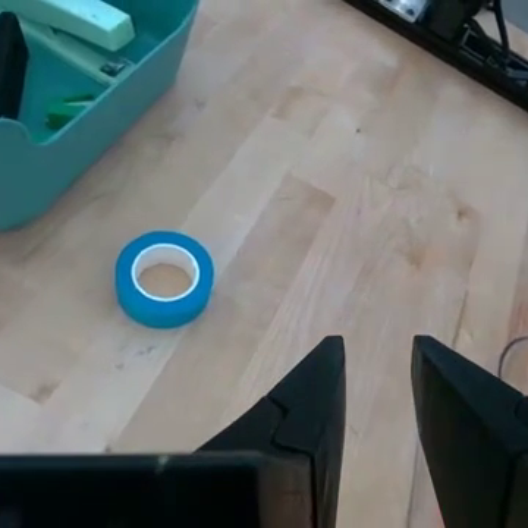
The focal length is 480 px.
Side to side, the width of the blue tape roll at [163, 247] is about 6.0 cm.
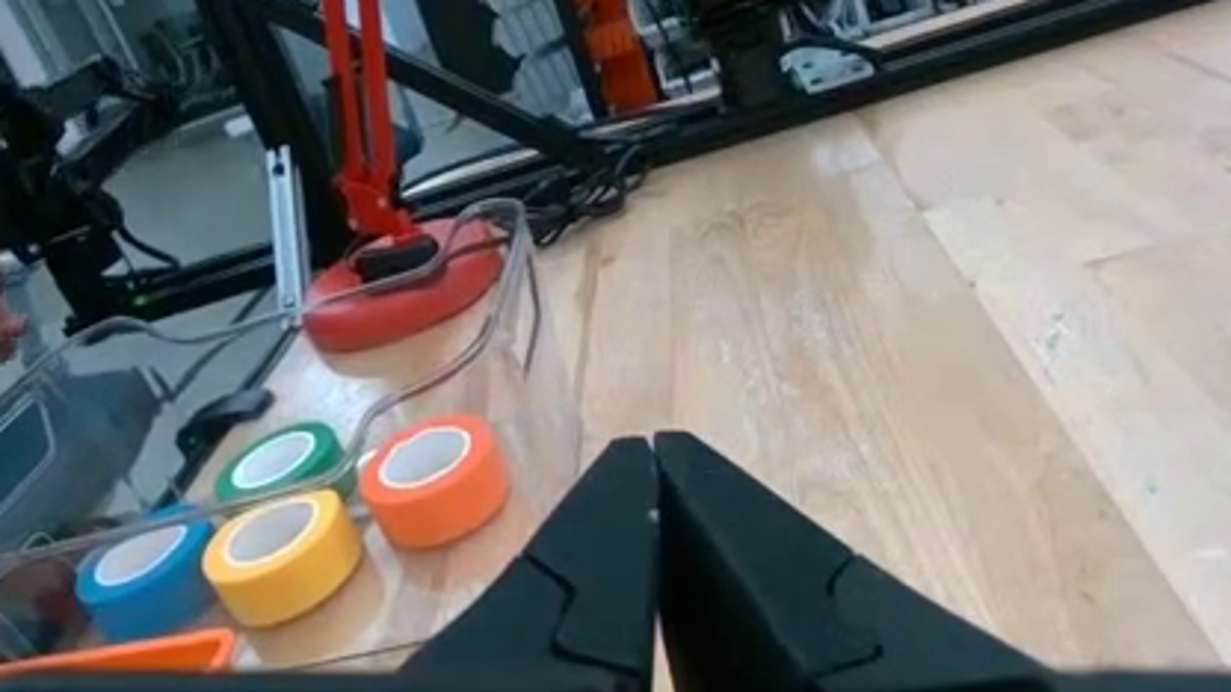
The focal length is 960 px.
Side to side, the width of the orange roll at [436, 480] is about 6.1 cm.
